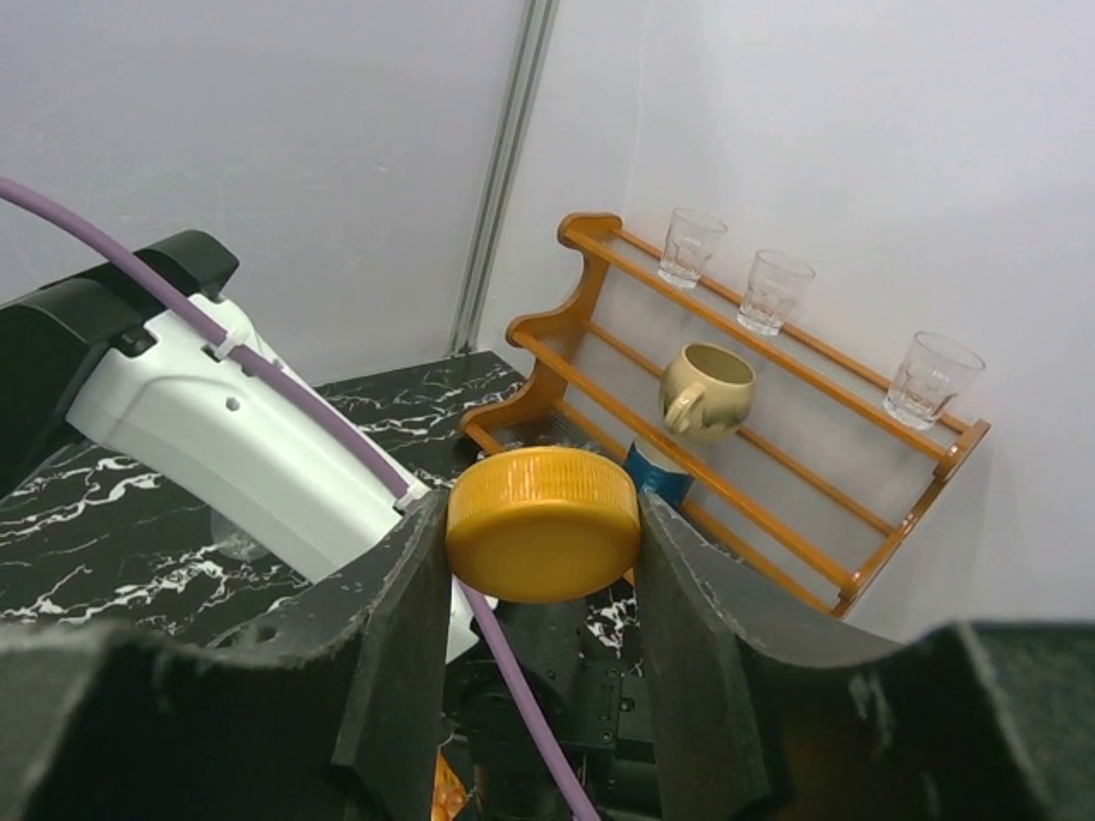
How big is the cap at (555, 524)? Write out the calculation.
Real span: about 3.6 cm
Edge pixels: (447, 524), (640, 524)
Apparent span = 640 - 447 = 193 px
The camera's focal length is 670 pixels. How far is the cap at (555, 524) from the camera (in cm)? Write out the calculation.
Distance = focal length * real span / apparent span = 670 * 3.6 / 193 = 12.5 cm
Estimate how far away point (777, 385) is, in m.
0.769
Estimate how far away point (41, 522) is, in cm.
61.2
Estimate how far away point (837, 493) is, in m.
0.742
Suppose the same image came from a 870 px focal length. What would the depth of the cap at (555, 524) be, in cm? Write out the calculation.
Distance = focal length * real span / apparent span = 870 * 3.6 / 193 = 16.2 cm
